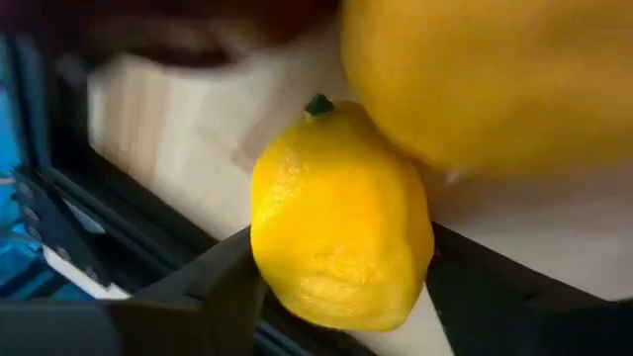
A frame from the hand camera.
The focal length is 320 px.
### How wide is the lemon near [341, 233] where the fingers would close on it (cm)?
4.1 cm

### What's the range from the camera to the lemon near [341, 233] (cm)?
I'd estimate 6.6 cm.

